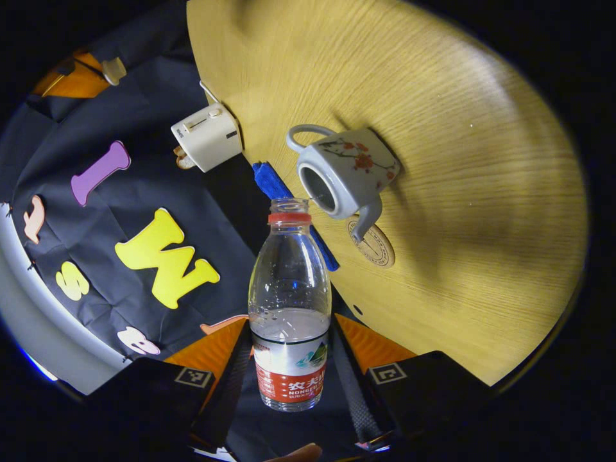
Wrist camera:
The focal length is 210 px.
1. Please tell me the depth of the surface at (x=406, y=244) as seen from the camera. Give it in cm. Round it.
20 centimetres
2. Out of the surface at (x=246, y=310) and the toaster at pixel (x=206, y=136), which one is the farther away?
the surface at (x=246, y=310)
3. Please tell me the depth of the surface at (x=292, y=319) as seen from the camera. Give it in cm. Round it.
10 centimetres
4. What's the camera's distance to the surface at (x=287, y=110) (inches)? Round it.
8 inches
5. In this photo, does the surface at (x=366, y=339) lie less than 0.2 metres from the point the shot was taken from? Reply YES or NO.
YES
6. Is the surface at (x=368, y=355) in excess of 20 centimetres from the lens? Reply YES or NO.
NO
